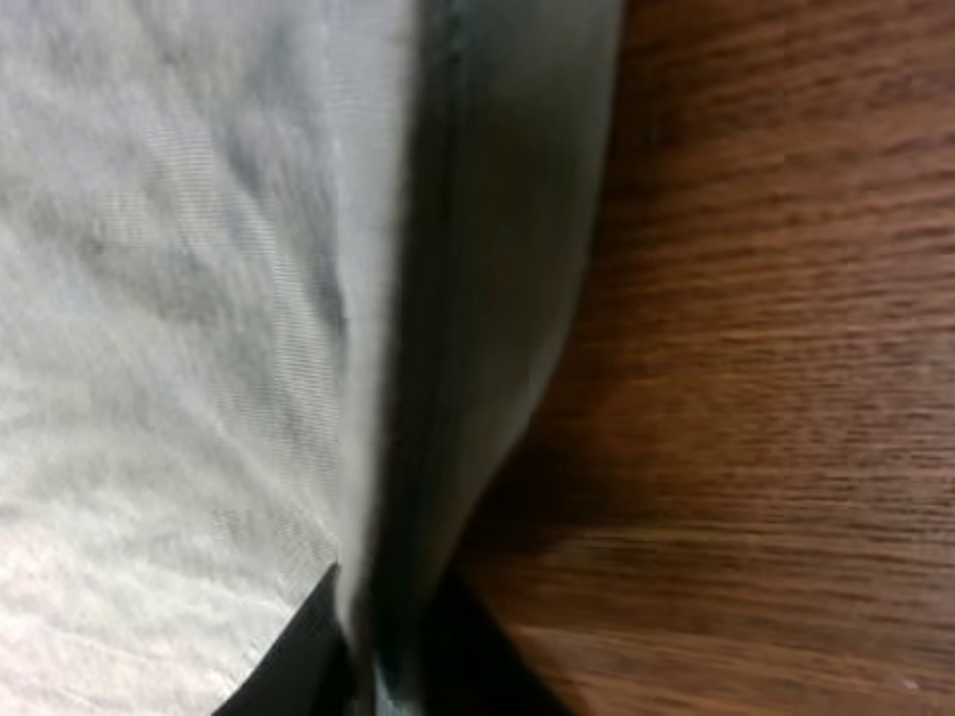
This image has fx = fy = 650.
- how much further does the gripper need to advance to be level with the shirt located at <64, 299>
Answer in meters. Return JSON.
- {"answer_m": 0.022}
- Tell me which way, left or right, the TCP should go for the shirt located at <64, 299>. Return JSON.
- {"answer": "left"}
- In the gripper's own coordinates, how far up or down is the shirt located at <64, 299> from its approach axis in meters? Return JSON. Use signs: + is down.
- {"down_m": -0.038}
